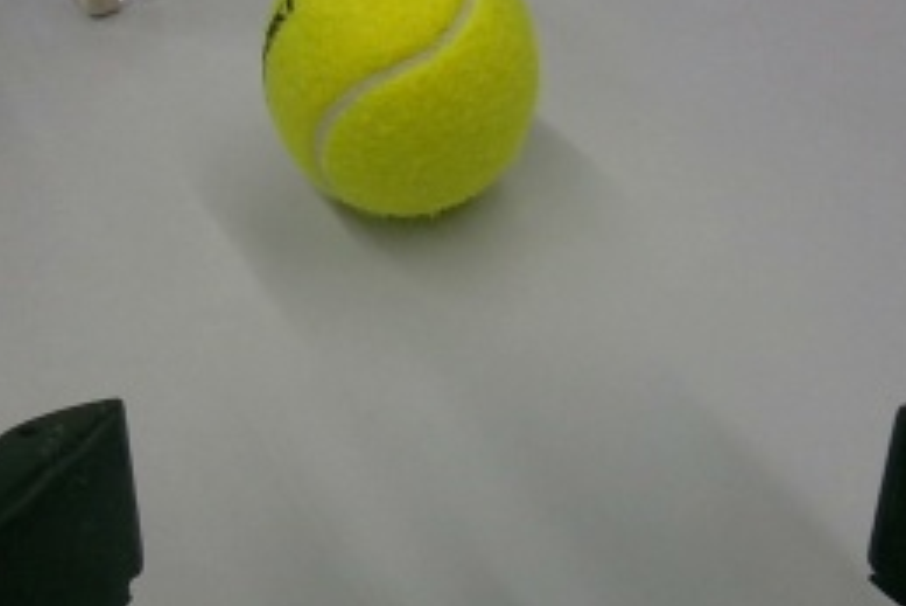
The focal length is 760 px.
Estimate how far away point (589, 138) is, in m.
0.226
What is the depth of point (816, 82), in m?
0.240
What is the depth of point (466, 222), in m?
0.207
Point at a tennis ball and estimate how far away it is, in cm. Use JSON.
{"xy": [400, 57], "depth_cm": 15.7}
